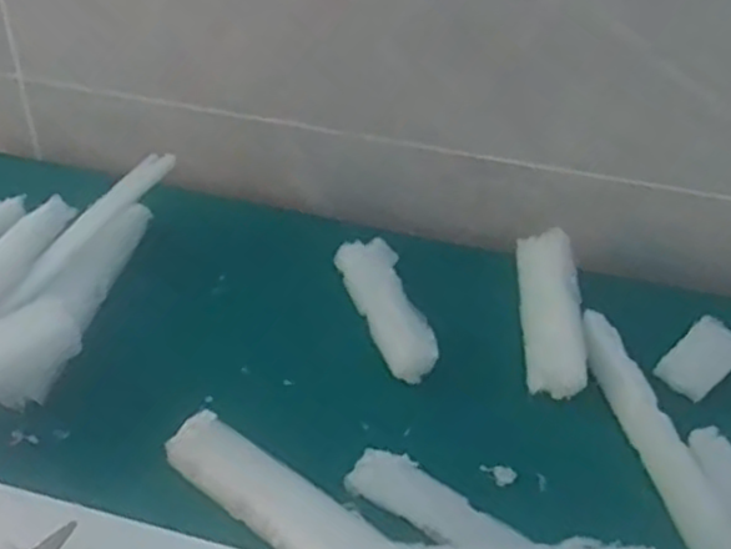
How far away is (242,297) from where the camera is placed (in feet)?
1.877

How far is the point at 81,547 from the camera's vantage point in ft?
1.336

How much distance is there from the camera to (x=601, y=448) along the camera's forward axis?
0.485 metres

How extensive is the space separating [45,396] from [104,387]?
0.032 metres

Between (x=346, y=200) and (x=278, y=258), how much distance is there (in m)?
0.086

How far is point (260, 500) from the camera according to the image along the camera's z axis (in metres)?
0.431

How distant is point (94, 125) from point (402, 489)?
39.4 centimetres

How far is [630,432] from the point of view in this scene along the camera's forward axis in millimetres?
488

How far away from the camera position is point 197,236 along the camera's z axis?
0.623 m

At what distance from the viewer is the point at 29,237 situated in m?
0.562

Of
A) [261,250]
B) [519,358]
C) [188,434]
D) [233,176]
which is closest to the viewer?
[188,434]

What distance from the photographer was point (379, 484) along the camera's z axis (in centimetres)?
46.0

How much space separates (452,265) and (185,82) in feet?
0.802

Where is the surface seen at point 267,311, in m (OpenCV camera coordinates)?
(-0.062, 0.023, 0.561)

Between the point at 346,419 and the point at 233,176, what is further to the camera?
the point at 233,176

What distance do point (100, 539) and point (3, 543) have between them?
4.2 centimetres

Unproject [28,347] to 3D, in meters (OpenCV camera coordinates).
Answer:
(-0.183, 0.040, 0.480)

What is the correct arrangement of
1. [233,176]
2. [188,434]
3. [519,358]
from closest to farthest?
[188,434], [519,358], [233,176]

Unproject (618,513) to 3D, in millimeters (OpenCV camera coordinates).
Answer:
(132, 125, 458)

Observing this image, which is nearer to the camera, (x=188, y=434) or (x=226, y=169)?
(x=188, y=434)

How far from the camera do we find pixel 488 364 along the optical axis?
1.713ft

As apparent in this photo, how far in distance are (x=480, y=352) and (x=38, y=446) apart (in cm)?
25.6
